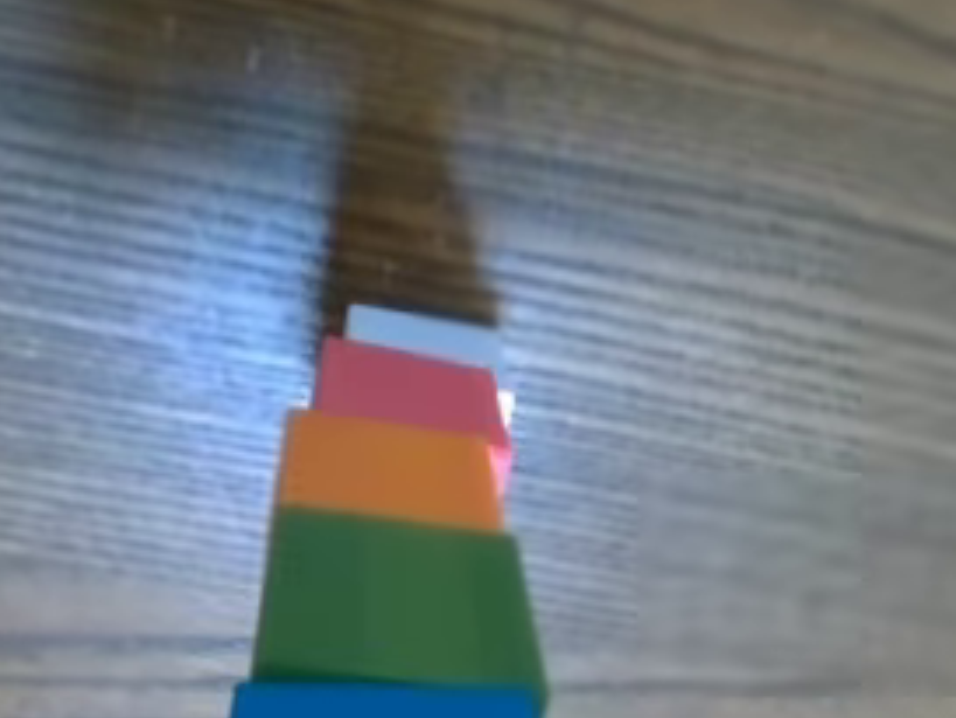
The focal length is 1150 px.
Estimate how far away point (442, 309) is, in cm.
19.4
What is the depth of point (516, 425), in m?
0.204
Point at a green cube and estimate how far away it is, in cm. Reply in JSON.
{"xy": [393, 607], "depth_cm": 12.2}
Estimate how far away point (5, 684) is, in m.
0.226
